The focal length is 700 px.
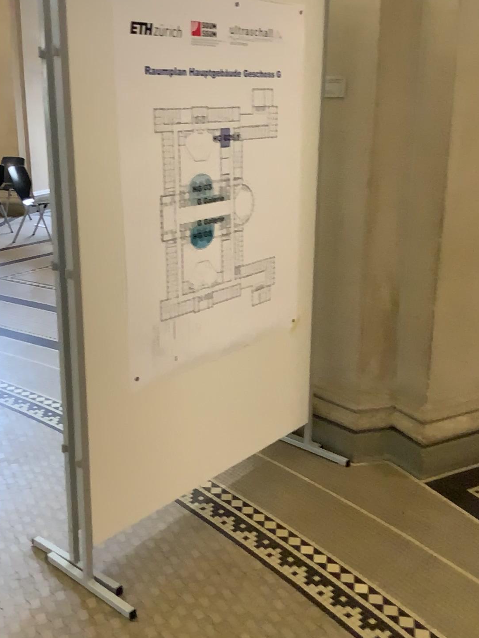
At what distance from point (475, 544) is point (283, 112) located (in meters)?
1.71

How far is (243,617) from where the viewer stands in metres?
2.18

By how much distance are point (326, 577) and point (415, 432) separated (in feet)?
3.02

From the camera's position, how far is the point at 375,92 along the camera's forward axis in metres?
2.78

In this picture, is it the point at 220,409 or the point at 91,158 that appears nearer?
the point at 91,158

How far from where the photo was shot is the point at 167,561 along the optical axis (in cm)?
243

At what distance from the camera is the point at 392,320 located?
10.0ft

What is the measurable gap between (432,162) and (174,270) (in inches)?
46.7

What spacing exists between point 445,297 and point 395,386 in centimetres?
47

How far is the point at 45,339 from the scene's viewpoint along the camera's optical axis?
15.0ft

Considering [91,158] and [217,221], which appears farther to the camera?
[217,221]

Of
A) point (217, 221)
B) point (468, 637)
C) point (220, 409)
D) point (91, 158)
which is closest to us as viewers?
point (91, 158)

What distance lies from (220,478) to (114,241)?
125cm

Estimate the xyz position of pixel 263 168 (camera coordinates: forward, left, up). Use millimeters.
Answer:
(2553, -88, 553)

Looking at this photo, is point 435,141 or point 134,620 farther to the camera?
point 435,141

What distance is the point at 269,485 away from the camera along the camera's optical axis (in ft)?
9.52

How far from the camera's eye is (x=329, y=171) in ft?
9.53

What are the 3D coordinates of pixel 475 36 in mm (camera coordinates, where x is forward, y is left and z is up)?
(2615, -891, 1069)

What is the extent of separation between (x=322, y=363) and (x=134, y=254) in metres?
1.26

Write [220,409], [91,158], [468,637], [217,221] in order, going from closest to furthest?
1. [91,158]
2. [468,637]
3. [217,221]
4. [220,409]

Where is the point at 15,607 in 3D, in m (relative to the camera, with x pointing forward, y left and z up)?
(2.22, 0.69, -0.90)

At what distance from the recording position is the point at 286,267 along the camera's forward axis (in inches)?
110

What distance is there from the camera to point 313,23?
2.58 metres
